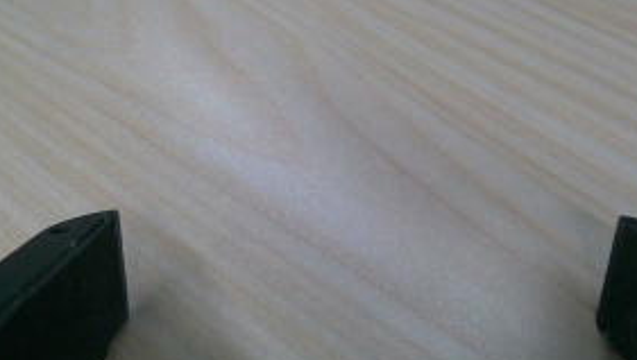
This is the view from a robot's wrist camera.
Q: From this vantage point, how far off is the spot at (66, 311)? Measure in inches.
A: That's 2.5 in.
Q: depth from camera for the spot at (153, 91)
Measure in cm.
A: Somewhere near 12.3 cm.
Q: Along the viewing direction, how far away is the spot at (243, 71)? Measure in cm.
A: About 12.6 cm.
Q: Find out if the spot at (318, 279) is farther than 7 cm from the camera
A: yes
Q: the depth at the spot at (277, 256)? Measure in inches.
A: The camera is 4.0 in from the spot at (277, 256).
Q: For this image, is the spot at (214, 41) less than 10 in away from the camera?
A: yes
